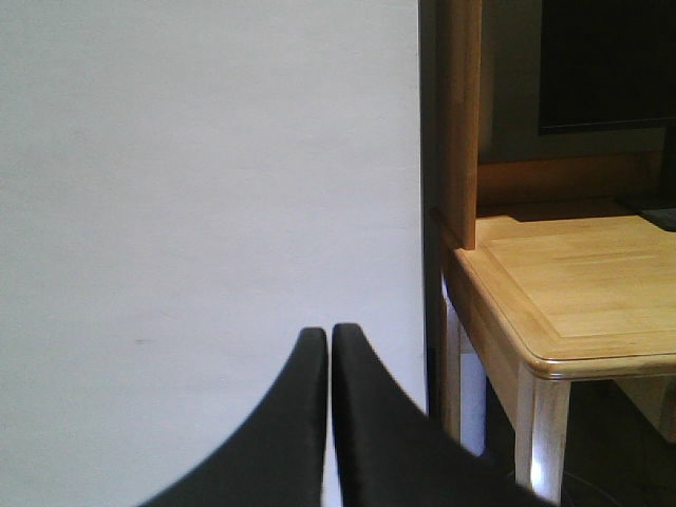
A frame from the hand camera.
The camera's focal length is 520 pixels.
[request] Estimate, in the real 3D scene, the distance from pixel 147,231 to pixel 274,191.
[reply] 204 millimetres
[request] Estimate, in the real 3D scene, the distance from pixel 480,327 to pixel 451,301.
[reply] 189 millimetres
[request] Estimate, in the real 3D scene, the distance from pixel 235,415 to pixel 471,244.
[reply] 495 millimetres
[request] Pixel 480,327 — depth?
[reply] 703 millimetres
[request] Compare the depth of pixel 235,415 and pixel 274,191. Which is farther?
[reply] pixel 235,415
